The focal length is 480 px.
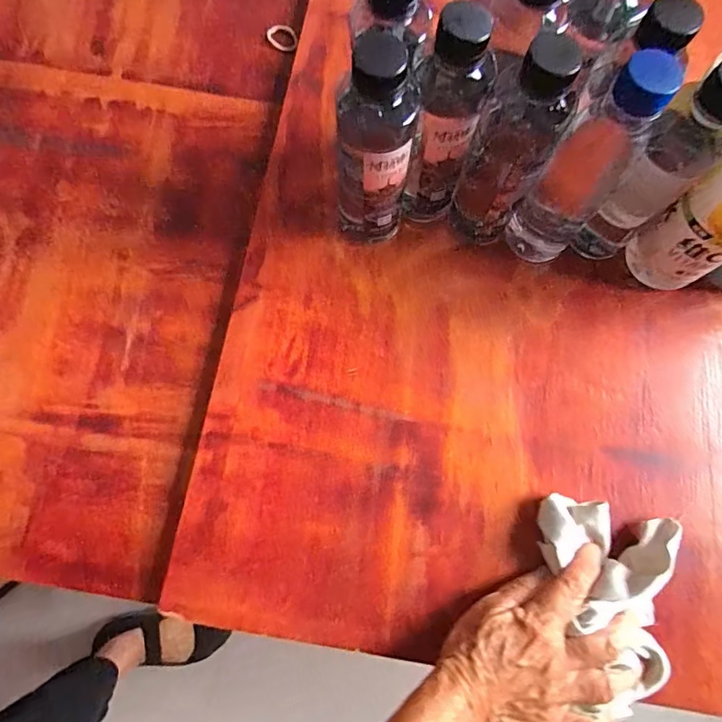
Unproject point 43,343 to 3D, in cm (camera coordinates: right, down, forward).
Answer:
(-27.5, -1.5, 42.0)

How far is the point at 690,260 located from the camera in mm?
373

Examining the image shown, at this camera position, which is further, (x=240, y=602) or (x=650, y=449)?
(x=650, y=449)

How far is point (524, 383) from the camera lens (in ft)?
1.326

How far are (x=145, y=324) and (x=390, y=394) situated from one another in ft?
0.739

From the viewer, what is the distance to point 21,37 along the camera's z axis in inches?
19.54

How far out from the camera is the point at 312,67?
477 mm

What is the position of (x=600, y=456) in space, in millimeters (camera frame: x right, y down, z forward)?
(194, 78, 393)

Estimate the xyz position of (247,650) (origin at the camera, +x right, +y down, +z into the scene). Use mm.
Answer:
(-183, 469, 785)

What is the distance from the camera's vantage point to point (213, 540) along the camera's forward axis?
1.208 feet

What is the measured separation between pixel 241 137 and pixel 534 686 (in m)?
0.518

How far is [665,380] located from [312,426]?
0.302 m

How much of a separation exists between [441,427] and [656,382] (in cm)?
19.1

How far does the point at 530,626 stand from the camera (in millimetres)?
324

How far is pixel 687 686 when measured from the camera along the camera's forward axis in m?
0.352

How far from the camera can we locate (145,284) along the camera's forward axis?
0.440 meters

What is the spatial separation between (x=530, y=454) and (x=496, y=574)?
95 millimetres

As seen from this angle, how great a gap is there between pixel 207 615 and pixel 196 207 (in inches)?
13.82

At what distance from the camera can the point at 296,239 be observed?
1.414 ft

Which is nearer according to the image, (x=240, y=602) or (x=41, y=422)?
(x=240, y=602)
